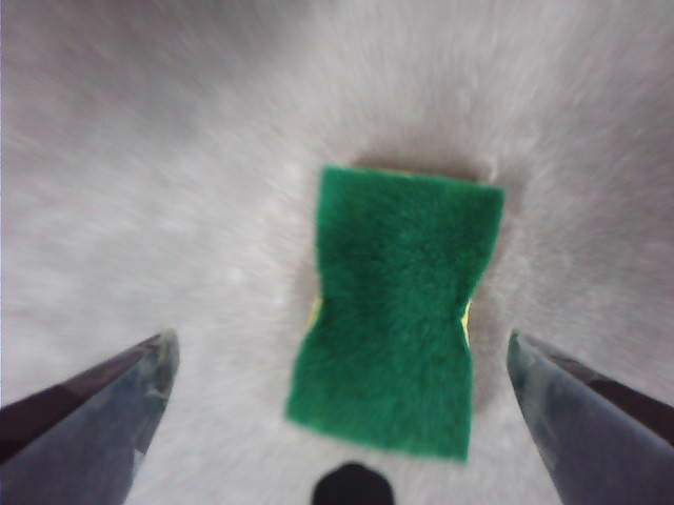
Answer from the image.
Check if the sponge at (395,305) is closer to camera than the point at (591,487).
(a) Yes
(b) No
(b) No
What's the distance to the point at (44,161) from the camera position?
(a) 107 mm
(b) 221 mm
(b) 221 mm
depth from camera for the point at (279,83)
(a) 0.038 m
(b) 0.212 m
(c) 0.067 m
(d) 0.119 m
(b) 0.212 m
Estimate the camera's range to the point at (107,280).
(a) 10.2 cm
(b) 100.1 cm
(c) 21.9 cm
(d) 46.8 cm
(c) 21.9 cm
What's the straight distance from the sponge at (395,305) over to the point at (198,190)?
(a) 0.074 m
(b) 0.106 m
(b) 0.106 m
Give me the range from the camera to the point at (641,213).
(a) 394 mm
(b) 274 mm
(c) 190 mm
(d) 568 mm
(c) 190 mm
